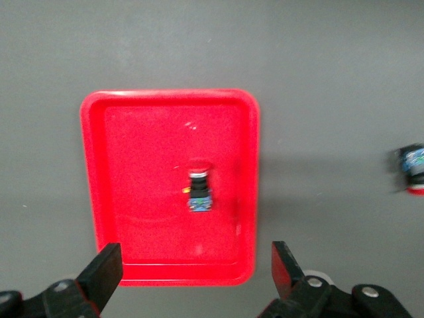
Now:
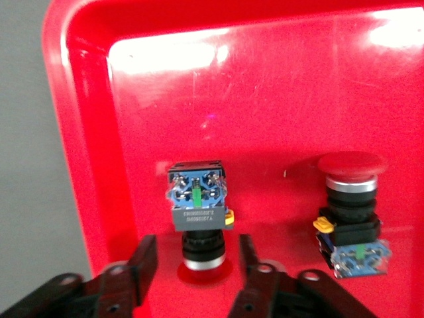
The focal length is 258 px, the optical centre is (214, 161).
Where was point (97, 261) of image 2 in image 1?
[94, 197]
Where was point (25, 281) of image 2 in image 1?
[59, 207]
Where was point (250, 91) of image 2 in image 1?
[162, 132]
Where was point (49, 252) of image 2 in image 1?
[71, 194]
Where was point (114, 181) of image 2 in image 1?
[103, 165]
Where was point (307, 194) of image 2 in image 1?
[186, 176]
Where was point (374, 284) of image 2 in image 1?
[216, 219]
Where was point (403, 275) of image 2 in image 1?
[228, 215]
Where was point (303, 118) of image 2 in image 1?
[183, 145]
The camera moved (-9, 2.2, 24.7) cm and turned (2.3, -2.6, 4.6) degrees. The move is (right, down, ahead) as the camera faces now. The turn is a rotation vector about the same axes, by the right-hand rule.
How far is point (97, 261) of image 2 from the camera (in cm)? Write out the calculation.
Match in image 1: (94, 197)
Lens distortion: small
Corrected for the turn = (94, 197) rotated by (-2.3, 2.6, -4.6) degrees = (111, 216)
Shift in y = 216 - 261 = -45 px
Pixels from centre = 216 - 161 = 55 px
Depth = (focal length × move down - pixels from centre × move ahead) / shift = (258 × 2.2 - 55 × 24.7) / (-45) = (567.6 - 1358.5) / (-45) = -790.9 / (-45) = 17.6 cm
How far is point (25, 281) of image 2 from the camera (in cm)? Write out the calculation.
Match in image 1: (59, 207)
Lens distortion: small
Corrected for the turn = (59, 207) rotated by (-2.3, 2.6, -4.6) degrees = (78, 228)
Shift in x = 78 - 25 = 53 px
Pixels from centre = 78 - 214 = -136 px
Depth = (focal length × move right - pixels from centre × move ahead) / shift = (258 × (-9) - (-136) × 24.7) / 53 = (-2322 - (-3359.2)) / 53 = 1037.2 / 53 = 19.6 cm
